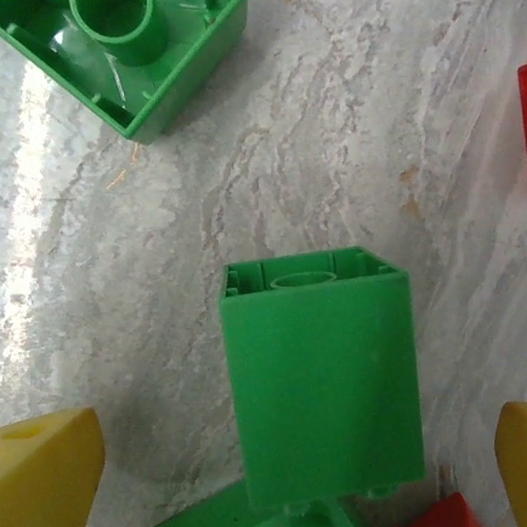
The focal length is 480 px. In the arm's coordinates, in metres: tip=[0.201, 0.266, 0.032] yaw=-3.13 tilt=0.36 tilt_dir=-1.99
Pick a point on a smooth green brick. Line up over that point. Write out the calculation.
Smooth green brick: pixel (317, 377)
Where the gripper would land: (300, 428)
Error right in the image ≈ 0.001 m
Error up in the image ≈ 0.016 m
Image right, in the arm's axes = (cos(yaw), sin(yaw)) = (cos(-3.13), sin(-3.13)) = (-1.000, -0.012)
Image up, in the arm's axes = (-sin(yaw), cos(yaw)) = (0.012, -1.000)
Move = error right × image right + error up × image up = 0.001 × (-1.000, -0.012) + 0.016 × (0.012, -1.000) = (-0.001, -0.016) m
Goal = tip + move = (0.201, 0.266) + (-0.001, -0.016) = (0.200, 0.250) m
Distance to move = √((-0.001)² + (-0.016)²) = 0.016 m
Lined up to begin with (within 0.02 m)? 0.016 < 0.02, so yes
